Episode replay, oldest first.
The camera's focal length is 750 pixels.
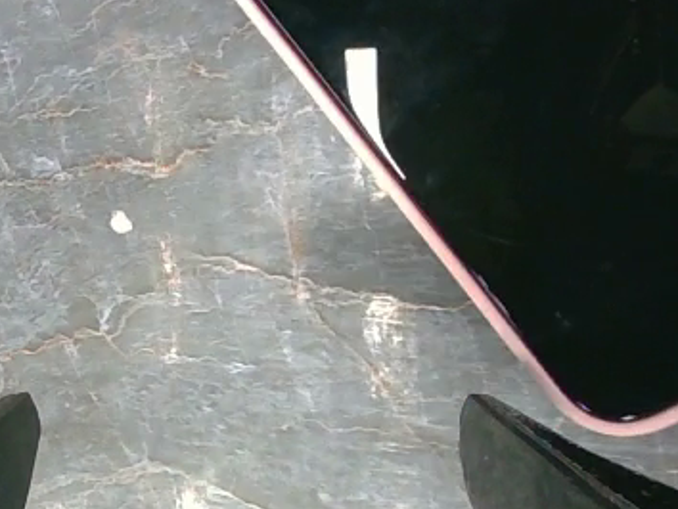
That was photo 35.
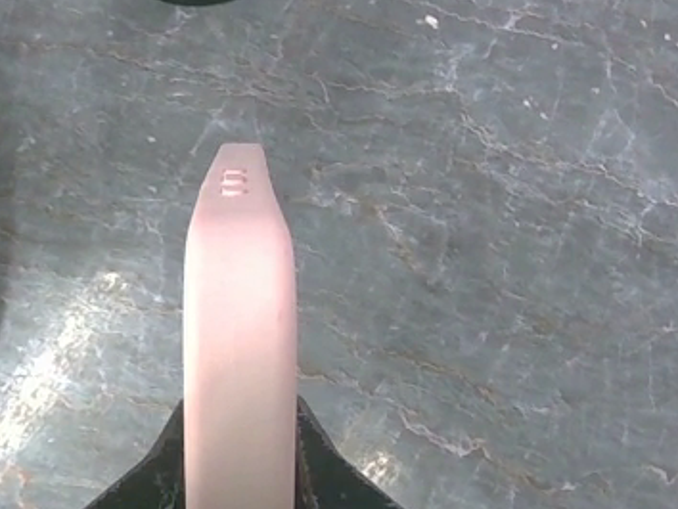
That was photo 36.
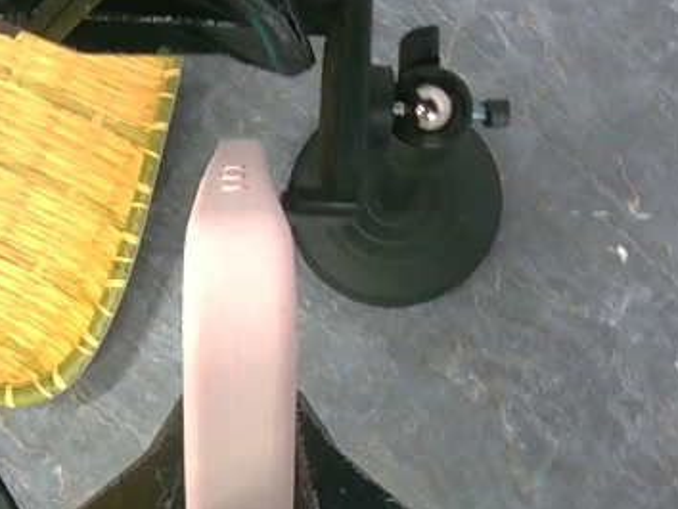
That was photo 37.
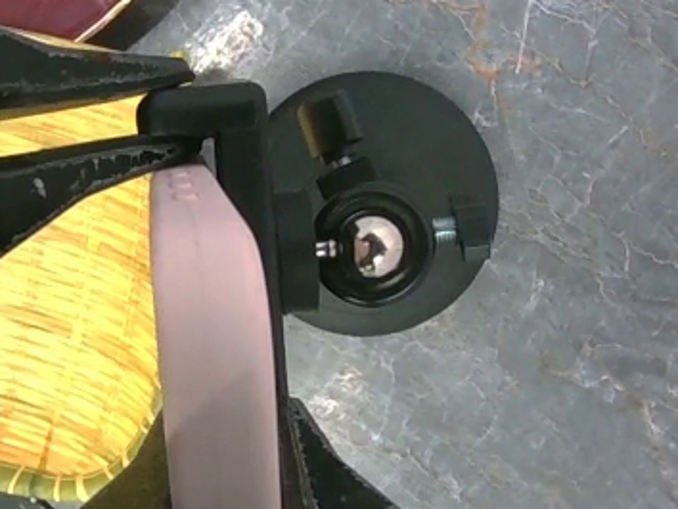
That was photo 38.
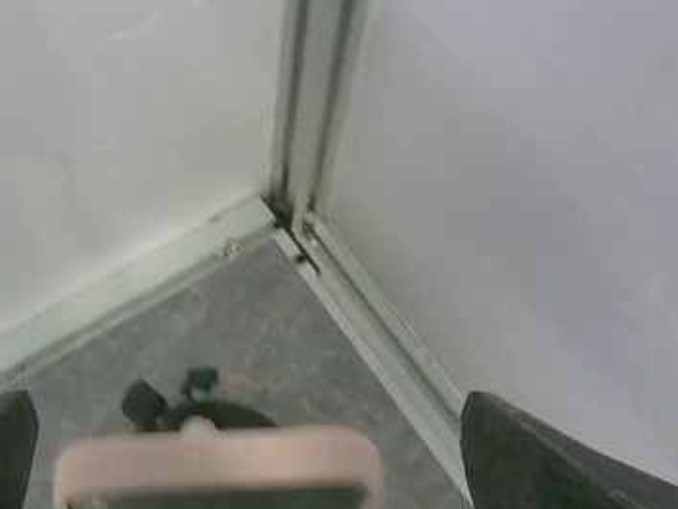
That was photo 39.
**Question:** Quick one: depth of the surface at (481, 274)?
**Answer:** ~374 mm

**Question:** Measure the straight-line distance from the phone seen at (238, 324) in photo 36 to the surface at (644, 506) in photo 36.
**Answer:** ~344 mm

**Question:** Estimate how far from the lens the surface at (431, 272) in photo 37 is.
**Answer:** ~397 mm

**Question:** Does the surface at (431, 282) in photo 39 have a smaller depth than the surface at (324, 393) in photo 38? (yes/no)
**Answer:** No

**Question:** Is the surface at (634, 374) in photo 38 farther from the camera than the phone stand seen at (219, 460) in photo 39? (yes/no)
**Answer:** Yes

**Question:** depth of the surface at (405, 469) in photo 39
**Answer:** ~428 mm

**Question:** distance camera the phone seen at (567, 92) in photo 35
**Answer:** ~138 mm

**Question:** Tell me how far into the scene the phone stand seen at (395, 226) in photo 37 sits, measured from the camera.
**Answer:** ~393 mm

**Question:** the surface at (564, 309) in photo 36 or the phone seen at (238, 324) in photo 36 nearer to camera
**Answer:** The phone seen at (238, 324) in photo 36

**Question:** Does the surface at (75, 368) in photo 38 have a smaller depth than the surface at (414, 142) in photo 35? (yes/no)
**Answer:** No

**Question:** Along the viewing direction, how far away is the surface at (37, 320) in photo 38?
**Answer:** ~344 mm

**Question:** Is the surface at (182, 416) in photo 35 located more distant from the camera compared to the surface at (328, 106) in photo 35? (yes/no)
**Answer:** Yes

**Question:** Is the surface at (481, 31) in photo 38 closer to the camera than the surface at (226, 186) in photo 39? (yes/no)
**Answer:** Yes

